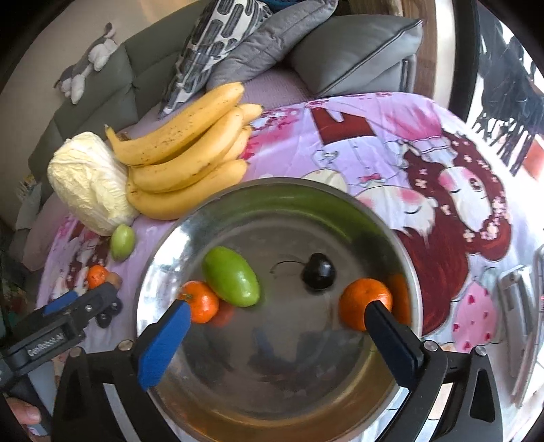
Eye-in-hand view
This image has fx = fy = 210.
Question: A curtain drawn sideways across the camera's view hides the dark cherry at pixel (318, 275) sooner than the green fruit at pixel (229, 275). Was it drawn from the right or left?
Answer: Right

Question: Looking at a see-through print of this image from behind, is the dark cherry at pixel (318, 275) to the left or right of the green fruit at pixel (229, 275)?
Answer: Left

